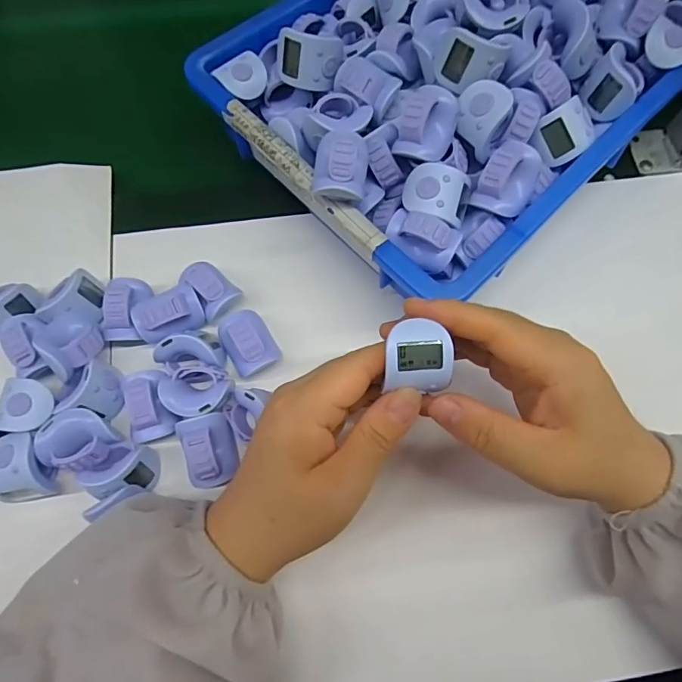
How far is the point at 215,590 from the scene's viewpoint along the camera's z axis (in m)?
0.204

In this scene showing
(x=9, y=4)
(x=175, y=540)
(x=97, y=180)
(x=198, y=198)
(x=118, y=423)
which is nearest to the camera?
(x=175, y=540)

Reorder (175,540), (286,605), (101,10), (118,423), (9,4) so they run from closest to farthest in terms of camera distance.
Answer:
(175,540) < (286,605) < (118,423) < (9,4) < (101,10)

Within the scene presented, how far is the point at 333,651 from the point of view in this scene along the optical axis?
254 mm

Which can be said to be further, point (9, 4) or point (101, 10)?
point (101, 10)

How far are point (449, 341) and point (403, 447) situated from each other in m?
0.109

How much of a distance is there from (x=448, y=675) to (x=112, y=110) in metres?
1.572

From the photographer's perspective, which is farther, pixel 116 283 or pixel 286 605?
pixel 116 283

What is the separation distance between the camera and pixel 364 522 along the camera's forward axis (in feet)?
0.923

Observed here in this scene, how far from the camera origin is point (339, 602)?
26.5cm

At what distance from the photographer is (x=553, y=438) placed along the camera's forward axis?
202mm

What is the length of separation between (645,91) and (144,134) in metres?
1.473

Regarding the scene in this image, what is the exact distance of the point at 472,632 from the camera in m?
0.257

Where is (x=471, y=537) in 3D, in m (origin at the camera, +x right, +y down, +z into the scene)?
(0.076, 0.115, 0.274)

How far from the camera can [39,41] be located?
1179 mm

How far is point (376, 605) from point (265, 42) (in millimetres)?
368

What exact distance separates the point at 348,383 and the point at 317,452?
0.109 feet

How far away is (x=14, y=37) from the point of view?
1136 millimetres

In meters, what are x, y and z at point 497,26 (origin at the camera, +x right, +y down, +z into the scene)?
(0.094, -0.188, 0.281)

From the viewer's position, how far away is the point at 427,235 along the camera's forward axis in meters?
0.260

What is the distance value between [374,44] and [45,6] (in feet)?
4.214

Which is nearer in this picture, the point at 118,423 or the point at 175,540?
the point at 175,540

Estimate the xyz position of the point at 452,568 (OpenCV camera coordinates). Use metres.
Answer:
(0.064, 0.131, 0.270)
